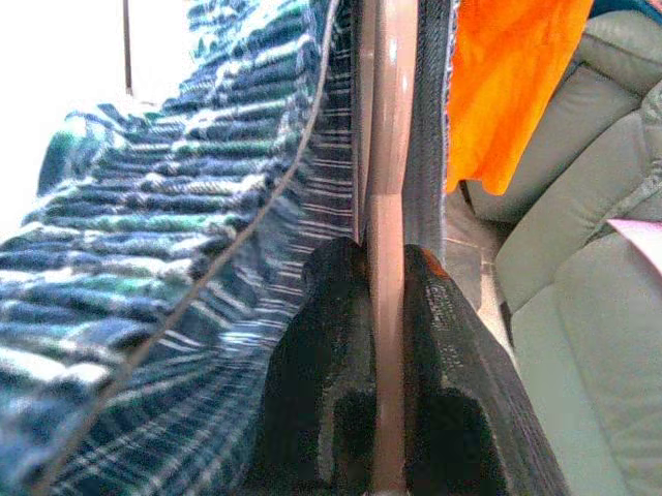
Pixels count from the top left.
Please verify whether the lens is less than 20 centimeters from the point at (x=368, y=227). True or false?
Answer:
true
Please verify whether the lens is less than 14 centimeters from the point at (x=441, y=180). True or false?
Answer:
true
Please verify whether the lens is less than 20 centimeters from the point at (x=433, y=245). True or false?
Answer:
true
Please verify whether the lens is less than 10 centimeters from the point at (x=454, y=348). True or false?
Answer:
true
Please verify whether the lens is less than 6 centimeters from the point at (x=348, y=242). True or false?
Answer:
false
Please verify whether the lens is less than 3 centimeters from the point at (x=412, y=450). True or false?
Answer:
false
